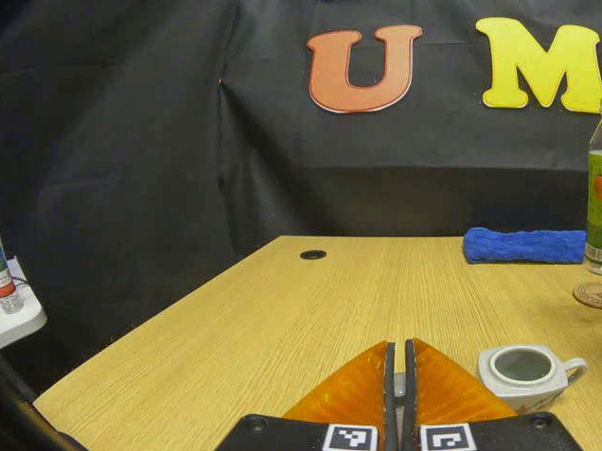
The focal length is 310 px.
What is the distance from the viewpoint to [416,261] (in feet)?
1.656

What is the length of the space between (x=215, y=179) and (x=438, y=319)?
717mm

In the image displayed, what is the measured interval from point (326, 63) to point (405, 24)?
0.247 meters

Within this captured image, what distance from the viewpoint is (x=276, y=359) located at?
27.1 centimetres

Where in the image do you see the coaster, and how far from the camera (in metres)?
[601, 295], 0.236 metres

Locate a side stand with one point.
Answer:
(5, 320)

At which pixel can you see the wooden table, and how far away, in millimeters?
[323,320], 343 millimeters

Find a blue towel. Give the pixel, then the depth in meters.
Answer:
(525, 245), 0.434 meters

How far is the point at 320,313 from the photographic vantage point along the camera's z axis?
1.185 feet

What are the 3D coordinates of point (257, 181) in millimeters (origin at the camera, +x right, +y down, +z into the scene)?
(-125, -138, 842)

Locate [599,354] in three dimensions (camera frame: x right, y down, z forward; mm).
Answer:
(262, 147, 152)

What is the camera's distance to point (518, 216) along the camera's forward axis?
1.793 ft

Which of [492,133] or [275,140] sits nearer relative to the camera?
[492,133]

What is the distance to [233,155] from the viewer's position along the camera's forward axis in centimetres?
84.1

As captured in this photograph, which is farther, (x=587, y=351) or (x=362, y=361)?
(x=587, y=351)

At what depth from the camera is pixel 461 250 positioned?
0.530m

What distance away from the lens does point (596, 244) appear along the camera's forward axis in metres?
0.161

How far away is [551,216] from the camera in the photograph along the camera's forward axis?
20.04 inches

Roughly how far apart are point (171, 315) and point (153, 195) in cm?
44.3

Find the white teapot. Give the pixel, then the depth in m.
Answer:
[528,375], 0.134 m

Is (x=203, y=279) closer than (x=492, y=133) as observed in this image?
No

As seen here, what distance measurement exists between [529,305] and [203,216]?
0.781 m
